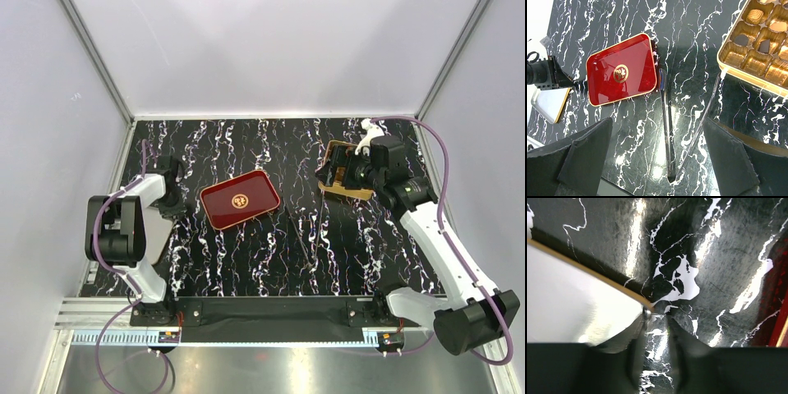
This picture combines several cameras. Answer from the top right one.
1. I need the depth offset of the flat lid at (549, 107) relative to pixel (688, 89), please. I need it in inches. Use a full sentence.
The flat lid at (549, 107) sits deeper in the scene than pixel (688, 89), by 8.8 inches.
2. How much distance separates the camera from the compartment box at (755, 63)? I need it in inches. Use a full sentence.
Measured from the camera, the compartment box at (755, 63) is 12.7 inches away.
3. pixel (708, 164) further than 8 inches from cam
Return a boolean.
True
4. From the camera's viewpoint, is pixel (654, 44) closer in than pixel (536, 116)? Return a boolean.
True
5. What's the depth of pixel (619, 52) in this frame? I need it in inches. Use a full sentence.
Seen from the camera, pixel (619, 52) lies at a depth of 19.0 inches.
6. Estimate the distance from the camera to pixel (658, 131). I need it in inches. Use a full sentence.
The depth of pixel (658, 131) is 16.3 inches.
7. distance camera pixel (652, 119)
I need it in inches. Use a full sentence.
In camera coordinates, pixel (652, 119) has a depth of 16.7 inches.
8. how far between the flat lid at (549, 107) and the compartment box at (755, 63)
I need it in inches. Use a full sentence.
From the flat lid at (549, 107) to the compartment box at (755, 63) it is 27.3 inches.
